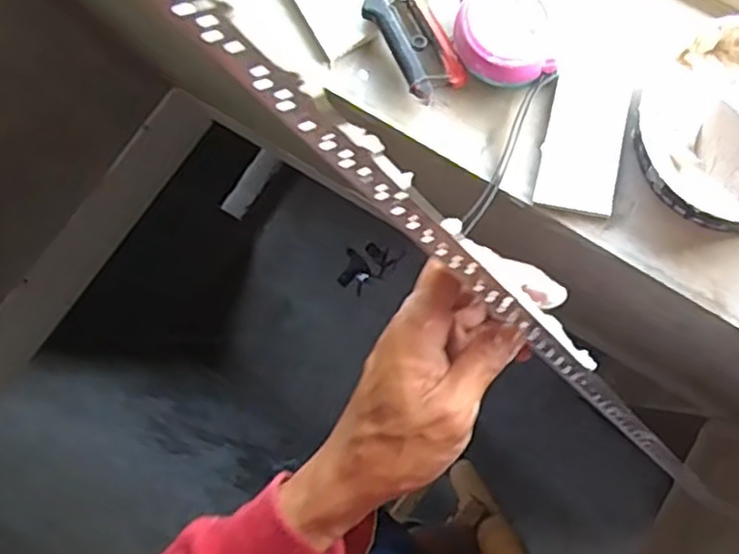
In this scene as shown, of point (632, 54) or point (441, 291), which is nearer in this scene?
point (441, 291)

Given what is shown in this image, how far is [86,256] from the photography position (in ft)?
4.208

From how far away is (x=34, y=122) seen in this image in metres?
0.995

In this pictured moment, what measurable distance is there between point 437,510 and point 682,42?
1.449 metres

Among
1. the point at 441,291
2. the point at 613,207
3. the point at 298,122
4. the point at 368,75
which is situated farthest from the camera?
the point at 368,75

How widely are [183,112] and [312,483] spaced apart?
995mm

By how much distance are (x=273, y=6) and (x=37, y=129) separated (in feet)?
1.912

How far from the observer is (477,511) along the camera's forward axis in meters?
1.311

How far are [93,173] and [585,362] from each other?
0.976m

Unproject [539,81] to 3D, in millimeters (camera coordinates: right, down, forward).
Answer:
(126, -144, 489)

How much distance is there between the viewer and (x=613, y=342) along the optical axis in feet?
2.639

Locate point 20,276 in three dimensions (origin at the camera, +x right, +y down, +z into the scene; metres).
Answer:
(-0.513, -0.007, 1.190)

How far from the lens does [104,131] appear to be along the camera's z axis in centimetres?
112.1

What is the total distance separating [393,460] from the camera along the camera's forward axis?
332 millimetres

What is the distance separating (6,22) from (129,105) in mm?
267

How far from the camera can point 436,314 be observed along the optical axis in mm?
333

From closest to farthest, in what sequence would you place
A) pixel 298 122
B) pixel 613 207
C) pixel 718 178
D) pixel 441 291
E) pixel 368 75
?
pixel 298 122
pixel 441 291
pixel 718 178
pixel 613 207
pixel 368 75

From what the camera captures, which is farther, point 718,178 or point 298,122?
point 718,178

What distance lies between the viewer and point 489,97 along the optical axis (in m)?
0.511

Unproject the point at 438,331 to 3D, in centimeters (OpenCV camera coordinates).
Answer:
(3.5, 2.5, 33.4)

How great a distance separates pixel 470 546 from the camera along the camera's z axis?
4.267 feet

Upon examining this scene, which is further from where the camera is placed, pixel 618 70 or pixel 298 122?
pixel 618 70

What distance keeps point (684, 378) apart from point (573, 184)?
1.565 feet
